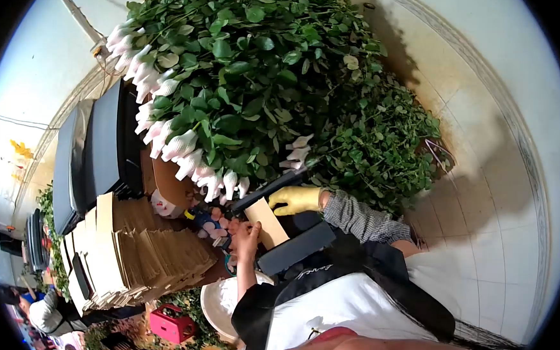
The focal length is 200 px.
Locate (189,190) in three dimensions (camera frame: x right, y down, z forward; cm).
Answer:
(-35.9, 6.0, 71.8)

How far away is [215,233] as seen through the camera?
697 millimetres

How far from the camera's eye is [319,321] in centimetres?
21.1

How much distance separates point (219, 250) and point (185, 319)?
1.206 meters

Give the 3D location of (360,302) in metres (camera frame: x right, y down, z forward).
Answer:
(0.108, 0.170, 0.207)

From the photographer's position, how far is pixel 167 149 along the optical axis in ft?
1.123

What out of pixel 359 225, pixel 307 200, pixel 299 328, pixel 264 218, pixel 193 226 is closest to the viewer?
pixel 299 328

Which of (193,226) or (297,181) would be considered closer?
(297,181)

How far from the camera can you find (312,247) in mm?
505

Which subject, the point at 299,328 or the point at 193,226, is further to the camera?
the point at 193,226

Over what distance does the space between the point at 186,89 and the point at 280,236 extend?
45.5 cm

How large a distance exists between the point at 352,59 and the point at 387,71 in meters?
0.700

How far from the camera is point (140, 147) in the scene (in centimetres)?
59.2

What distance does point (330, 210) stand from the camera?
45.6 centimetres

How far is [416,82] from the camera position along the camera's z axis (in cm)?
78.8

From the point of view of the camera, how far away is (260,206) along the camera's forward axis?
57.2cm

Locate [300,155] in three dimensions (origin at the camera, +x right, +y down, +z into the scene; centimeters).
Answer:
(7.0, -6.6, 67.4)

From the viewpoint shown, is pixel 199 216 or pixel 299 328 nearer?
pixel 299 328

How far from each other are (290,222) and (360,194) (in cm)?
24.6

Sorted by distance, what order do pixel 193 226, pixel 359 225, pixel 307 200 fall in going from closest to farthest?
pixel 359 225
pixel 307 200
pixel 193 226

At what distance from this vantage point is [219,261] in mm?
678

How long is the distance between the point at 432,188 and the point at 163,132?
1.513 meters

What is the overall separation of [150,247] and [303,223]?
44.9 centimetres
